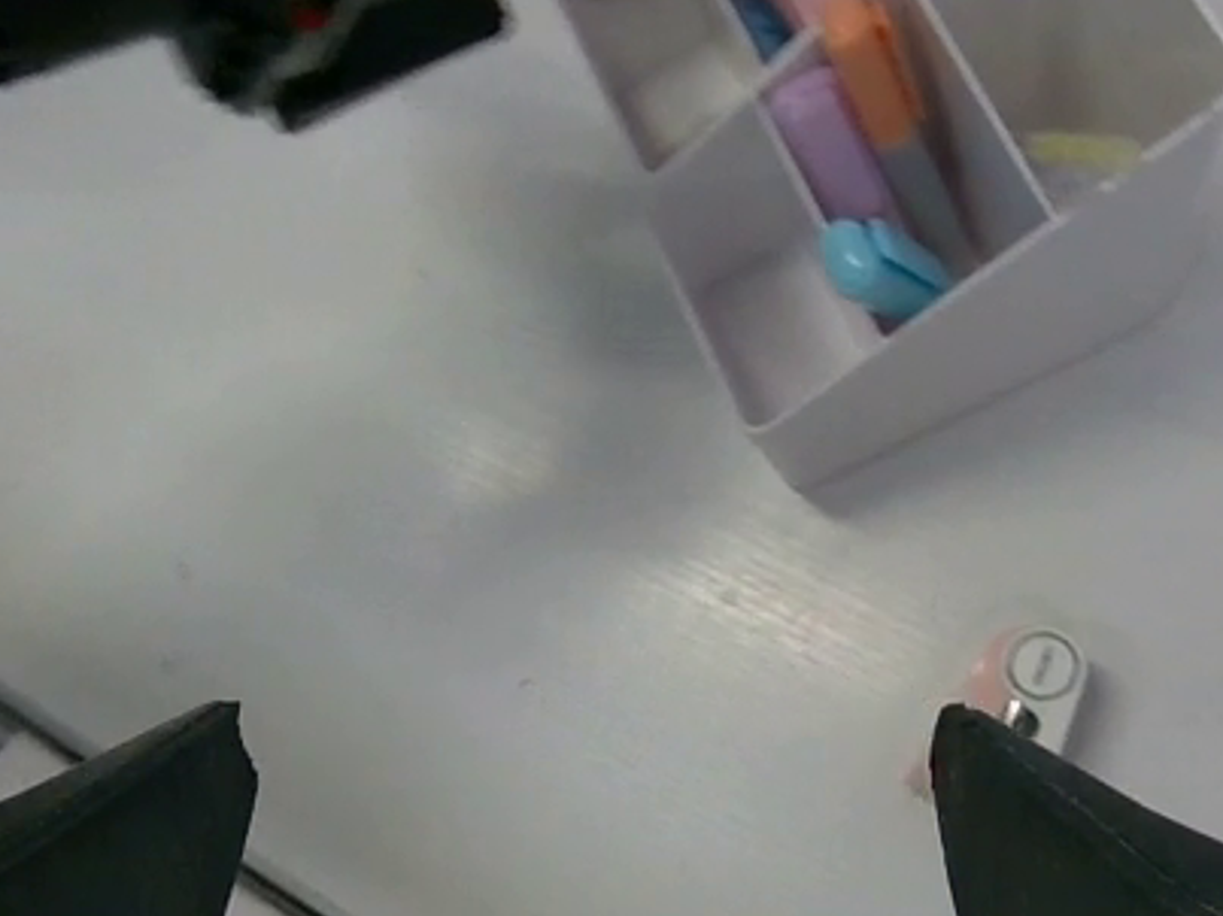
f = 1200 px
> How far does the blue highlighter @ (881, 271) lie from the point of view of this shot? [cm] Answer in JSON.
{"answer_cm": 31.2}
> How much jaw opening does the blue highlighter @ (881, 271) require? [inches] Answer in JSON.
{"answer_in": 0.9}
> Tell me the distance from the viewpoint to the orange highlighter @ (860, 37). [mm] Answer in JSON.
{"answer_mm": 320}
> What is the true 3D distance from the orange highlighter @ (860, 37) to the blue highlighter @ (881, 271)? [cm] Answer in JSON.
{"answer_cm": 6.6}
